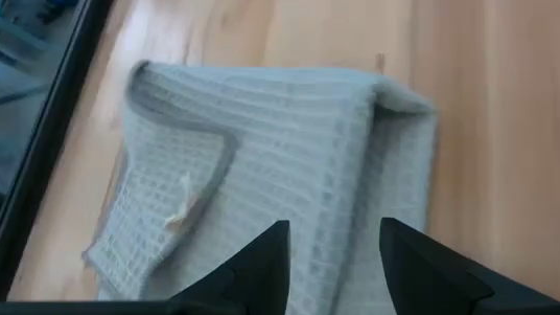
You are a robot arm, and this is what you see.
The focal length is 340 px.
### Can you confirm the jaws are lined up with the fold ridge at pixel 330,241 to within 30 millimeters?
yep

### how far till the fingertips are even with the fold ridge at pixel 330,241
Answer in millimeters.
Roughly 28 millimeters ahead of the tips.

